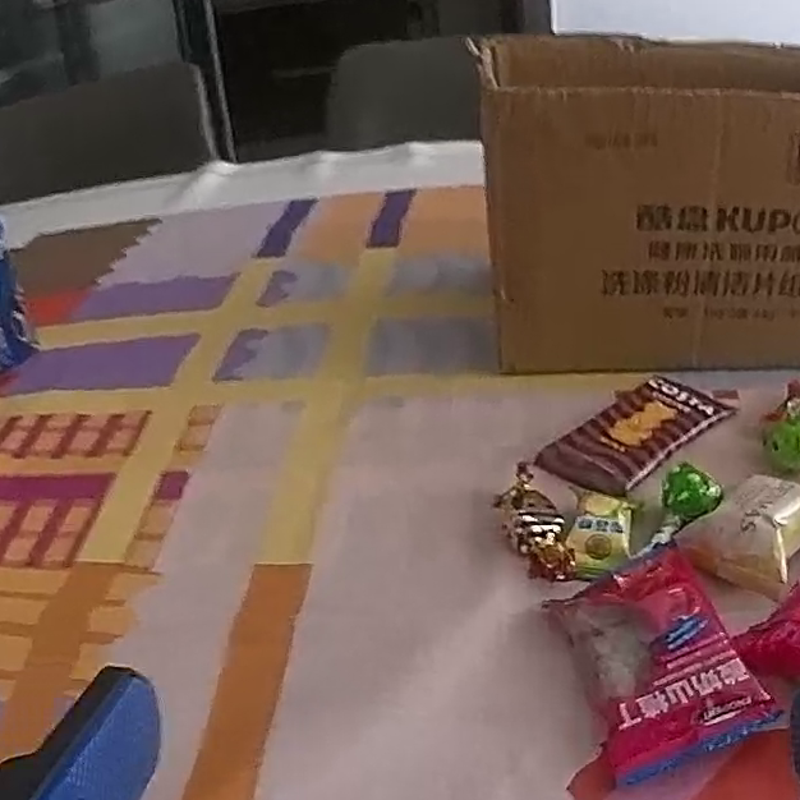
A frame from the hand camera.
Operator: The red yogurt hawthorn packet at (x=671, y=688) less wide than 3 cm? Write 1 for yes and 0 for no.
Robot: 0
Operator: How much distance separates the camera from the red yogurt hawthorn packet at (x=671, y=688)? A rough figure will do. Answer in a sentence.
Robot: The red yogurt hawthorn packet at (x=671, y=688) sits 23 cm from the camera.
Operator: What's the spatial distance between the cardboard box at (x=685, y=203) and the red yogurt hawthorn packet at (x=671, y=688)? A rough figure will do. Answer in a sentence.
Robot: Measured point to point, the cardboard box at (x=685, y=203) and the red yogurt hawthorn packet at (x=671, y=688) are 22 cm apart.
